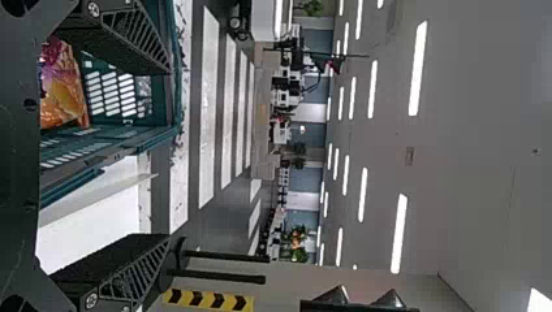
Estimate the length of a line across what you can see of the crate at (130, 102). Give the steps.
Physical size ~ 15.6 cm
Edges: (58, 128), (165, 140)
Size in pixels = sqrt((165 - 58)**2 + (140 - 128)**2) = 108 px
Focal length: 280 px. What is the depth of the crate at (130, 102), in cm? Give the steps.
Depth = focal length * physical size / size in pixels = 280 * 15.6 / 108 = 40.4 cm
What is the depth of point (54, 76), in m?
0.337
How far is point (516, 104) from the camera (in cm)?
211.1
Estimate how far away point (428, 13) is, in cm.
372.6
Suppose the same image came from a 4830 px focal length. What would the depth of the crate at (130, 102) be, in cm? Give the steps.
Depth = focal length * physical size / size in pixels = 4830 * 15.6 / 108 = 697.7 cm
